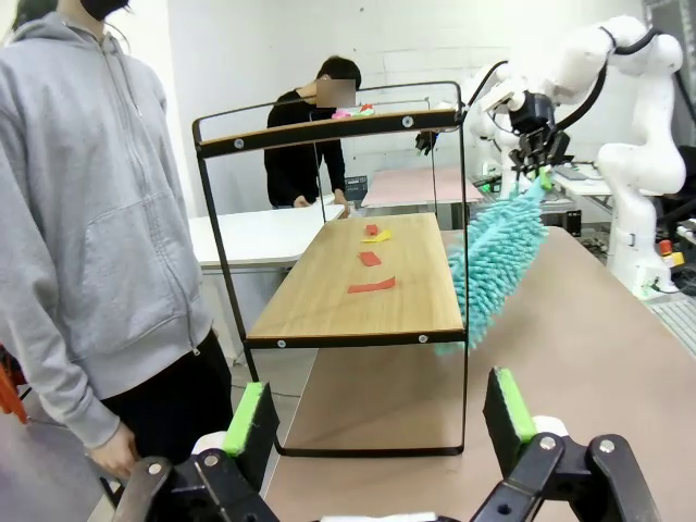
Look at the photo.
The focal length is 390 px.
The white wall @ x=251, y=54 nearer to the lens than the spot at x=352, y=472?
no
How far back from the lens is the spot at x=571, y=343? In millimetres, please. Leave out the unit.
531
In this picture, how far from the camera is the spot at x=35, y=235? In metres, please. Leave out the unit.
0.333
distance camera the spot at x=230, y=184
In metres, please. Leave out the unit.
2.179
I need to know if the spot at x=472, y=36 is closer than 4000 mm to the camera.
yes
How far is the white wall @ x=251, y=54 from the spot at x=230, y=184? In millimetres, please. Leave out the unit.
1125
